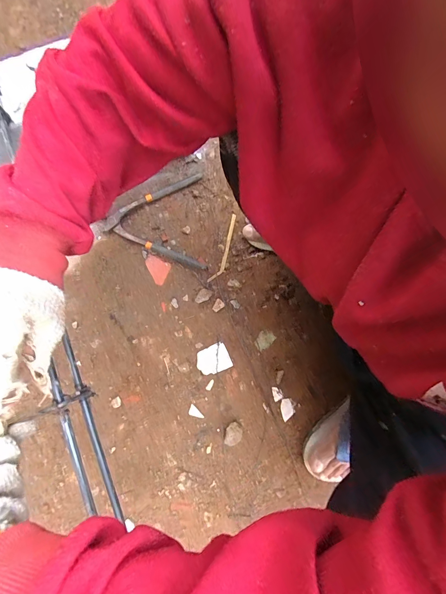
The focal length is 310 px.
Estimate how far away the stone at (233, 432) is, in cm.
54.4
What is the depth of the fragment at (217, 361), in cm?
58.0
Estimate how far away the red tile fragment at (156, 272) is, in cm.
60.7
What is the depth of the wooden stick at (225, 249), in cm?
61.3
